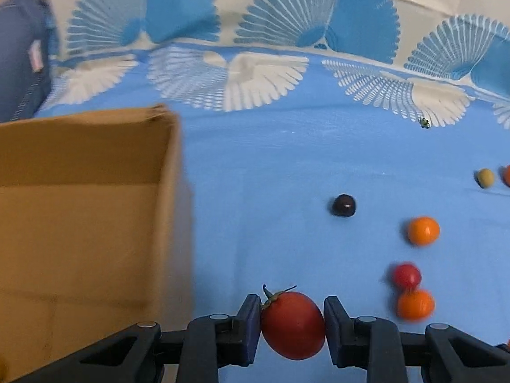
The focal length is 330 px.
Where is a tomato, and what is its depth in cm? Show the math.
Pixel: (406, 276)
Opposite edges: (396, 286), (416, 267)
Size in pixels = √((416 − 396)² + (286 − 267)²) = 28 px
Actual size ≈ 2.8 cm
Depth = focal length × actual size / size in pixels = 330 × 2.8 / 28 = 33.0 cm
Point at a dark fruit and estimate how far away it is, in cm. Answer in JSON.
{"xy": [344, 205], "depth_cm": 36.2}
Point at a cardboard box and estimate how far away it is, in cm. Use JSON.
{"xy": [69, 221], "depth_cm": 29.3}
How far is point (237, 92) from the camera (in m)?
0.45
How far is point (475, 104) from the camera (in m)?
0.52
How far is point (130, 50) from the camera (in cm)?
45.1
